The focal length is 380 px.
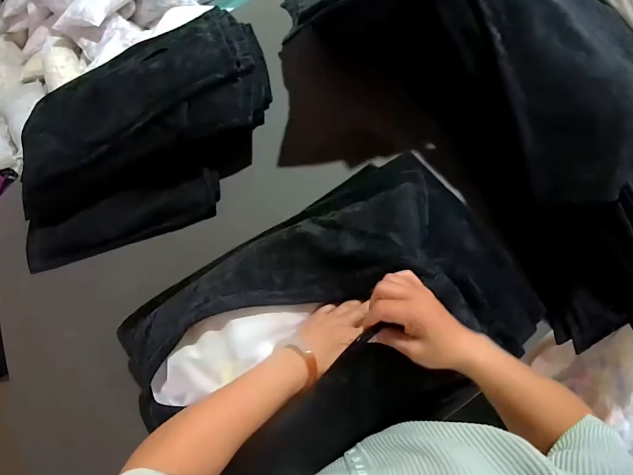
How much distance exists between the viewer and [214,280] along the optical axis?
1.601 ft

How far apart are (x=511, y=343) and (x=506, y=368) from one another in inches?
6.11

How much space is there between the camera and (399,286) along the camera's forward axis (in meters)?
0.375

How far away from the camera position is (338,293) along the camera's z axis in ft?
1.514

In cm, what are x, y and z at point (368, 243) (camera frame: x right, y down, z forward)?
(6.6, 0.7, 47.8)

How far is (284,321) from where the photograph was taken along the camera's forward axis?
45.5 cm

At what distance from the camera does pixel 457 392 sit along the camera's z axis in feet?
1.550

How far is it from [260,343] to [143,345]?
7.28 inches

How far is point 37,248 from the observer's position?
76.3cm

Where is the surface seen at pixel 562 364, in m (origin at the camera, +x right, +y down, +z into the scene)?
(0.745, 0.372, 0.920)

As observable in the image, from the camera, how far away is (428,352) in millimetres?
345

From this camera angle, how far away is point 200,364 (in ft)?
1.418

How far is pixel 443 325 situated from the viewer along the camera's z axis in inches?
14.04

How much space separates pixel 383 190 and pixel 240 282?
0.239 m

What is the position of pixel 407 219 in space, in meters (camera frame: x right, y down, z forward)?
(0.120, -0.023, 0.493)
